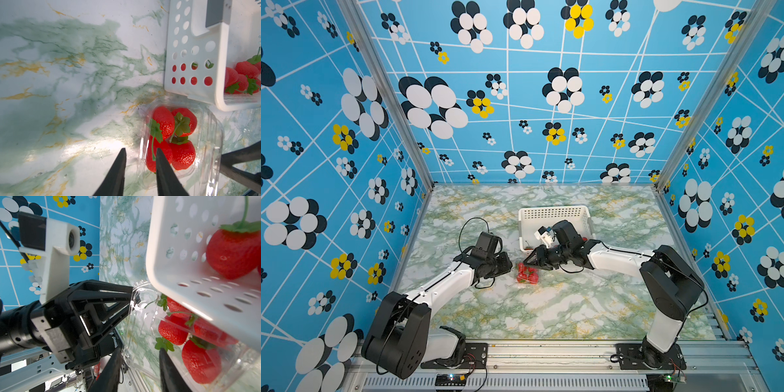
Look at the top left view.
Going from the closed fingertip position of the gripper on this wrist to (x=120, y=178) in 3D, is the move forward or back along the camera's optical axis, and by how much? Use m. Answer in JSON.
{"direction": "back", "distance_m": 0.019}

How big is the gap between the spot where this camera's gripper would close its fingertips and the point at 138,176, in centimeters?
9.3

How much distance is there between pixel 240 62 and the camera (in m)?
0.224

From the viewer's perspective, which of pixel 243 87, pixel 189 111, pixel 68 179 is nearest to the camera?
pixel 68 179

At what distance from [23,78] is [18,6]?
0.055m

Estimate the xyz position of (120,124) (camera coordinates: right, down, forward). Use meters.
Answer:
(-0.012, 0.031, 0.144)

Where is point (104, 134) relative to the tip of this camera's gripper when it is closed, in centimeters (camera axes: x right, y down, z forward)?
(-3.8, -0.5, 4.1)

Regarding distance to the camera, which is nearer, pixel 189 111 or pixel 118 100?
pixel 118 100

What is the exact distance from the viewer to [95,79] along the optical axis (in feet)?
0.409

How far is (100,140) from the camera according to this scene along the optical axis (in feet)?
0.449

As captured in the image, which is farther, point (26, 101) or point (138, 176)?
point (138, 176)

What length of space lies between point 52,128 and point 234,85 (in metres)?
0.285

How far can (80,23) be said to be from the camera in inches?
4.40

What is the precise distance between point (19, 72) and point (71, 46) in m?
0.047

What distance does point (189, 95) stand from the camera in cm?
11.5

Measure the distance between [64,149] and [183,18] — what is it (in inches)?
7.54

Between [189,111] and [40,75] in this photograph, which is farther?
[189,111]

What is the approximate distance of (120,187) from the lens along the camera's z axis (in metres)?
0.080

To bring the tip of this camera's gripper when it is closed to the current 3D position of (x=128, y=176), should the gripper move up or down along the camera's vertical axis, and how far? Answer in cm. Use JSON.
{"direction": "down", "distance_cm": 5.8}

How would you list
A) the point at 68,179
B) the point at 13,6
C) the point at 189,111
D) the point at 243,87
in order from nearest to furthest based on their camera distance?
1. the point at 13,6
2. the point at 68,179
3. the point at 189,111
4. the point at 243,87

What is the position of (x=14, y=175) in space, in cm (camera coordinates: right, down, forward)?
(-10.3, 6.5, 11.0)

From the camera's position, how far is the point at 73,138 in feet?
0.410

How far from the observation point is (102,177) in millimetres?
144

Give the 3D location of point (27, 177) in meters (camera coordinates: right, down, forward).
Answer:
(-0.096, 0.069, 0.114)

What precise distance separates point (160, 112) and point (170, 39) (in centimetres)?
9.5

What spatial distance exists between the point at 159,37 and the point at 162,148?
0.465ft

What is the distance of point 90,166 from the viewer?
5.39 inches
